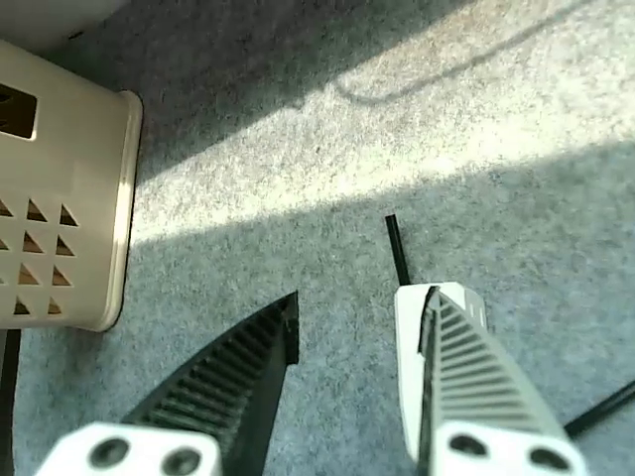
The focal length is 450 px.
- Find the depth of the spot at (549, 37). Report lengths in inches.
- ~8.1 in.
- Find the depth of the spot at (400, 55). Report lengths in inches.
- ~9.6 in.
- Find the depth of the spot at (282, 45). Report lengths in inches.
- ~11.2 in.
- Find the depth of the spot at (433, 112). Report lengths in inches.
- ~9.1 in.
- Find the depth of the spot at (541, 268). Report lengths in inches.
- ~8.0 in.
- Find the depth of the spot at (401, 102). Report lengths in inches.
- ~9.5 in.
